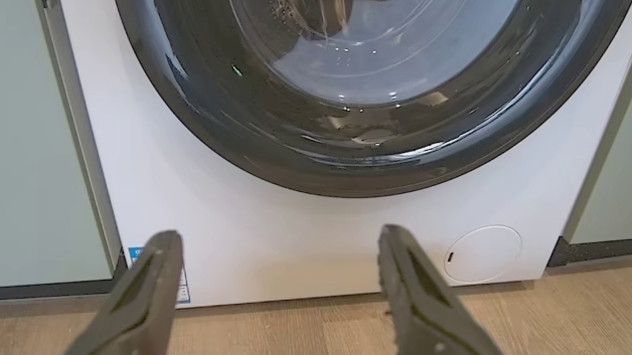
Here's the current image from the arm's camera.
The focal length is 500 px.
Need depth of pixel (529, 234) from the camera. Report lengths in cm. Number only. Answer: 70.6
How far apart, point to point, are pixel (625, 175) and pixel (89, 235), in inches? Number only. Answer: 28.4
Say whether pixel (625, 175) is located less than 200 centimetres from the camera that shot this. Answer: Yes
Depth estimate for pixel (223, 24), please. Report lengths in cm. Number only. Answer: 47.6
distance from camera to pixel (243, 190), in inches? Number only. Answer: 23.1
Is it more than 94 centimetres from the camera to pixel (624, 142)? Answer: No
